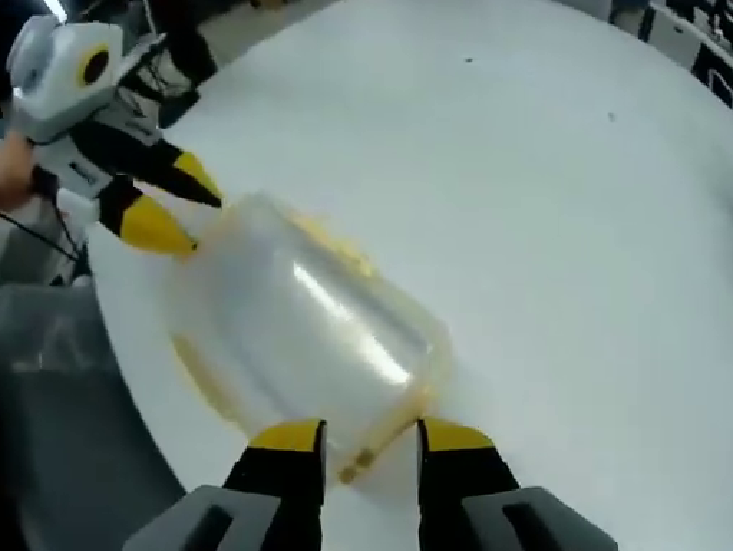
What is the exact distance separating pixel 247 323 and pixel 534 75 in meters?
0.469

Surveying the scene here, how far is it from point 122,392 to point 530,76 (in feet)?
2.152

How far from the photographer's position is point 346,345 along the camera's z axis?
21.8 cm

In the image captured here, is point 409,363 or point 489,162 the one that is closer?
point 409,363

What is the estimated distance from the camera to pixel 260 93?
39.8 cm

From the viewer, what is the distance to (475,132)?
0.912 feet

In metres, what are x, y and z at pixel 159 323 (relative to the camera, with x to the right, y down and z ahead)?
(-0.215, 0.050, 0.262)

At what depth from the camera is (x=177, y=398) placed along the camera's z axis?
0.226m

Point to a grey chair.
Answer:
[62, 396]

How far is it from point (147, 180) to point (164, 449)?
0.240 meters

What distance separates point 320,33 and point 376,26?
0.118 metres

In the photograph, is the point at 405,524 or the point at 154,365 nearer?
the point at 405,524

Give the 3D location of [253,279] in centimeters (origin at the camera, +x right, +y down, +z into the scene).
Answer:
(-10.0, 0.3, 25.7)

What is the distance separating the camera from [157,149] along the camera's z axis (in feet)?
0.541

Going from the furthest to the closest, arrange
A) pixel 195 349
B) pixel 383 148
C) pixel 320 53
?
pixel 320 53 → pixel 383 148 → pixel 195 349

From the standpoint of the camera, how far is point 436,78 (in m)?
0.330

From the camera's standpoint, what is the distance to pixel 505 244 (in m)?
0.225

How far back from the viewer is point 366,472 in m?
0.180
